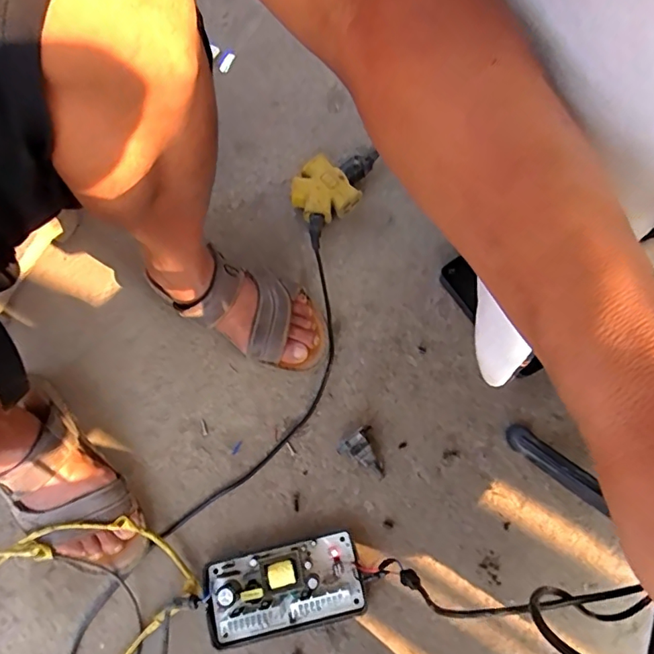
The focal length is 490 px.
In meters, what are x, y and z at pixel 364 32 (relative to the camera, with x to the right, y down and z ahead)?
(0.018, -0.140, 0.230)

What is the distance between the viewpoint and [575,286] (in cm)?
15.4

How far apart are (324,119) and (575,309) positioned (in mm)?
656

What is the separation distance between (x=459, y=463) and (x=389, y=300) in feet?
0.728

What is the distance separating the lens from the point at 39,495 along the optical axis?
0.530 meters

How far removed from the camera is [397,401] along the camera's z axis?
1.979 feet

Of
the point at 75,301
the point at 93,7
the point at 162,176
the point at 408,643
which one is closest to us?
the point at 93,7

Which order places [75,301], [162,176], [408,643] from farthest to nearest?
[75,301] > [408,643] > [162,176]

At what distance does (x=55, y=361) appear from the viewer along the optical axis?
63.0 centimetres

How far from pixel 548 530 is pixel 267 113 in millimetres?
677

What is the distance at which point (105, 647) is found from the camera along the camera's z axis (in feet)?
1.775

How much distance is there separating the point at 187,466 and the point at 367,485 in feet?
0.723

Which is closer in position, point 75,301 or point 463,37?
point 463,37

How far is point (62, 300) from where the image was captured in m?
0.652

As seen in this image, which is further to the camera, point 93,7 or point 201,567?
point 201,567

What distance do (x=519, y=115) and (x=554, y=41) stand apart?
0.054 meters

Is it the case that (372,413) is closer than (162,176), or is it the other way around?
(162,176)

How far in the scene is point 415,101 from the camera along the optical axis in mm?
211

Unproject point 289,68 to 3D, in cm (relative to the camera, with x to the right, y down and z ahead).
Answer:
(-5.8, -40.0, 75.2)

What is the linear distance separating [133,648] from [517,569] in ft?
1.423

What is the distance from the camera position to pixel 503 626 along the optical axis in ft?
1.748

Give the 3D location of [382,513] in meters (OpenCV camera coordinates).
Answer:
(0.065, 0.219, 0.570)

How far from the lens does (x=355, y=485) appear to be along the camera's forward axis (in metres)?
0.581
